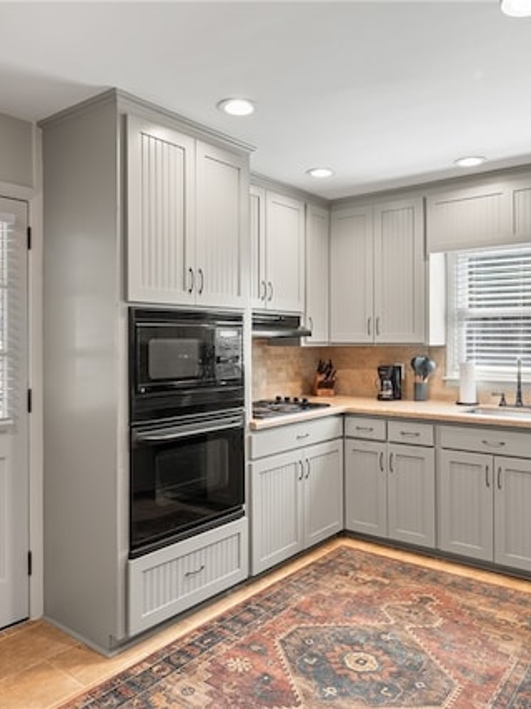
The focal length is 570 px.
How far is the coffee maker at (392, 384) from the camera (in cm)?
423.0
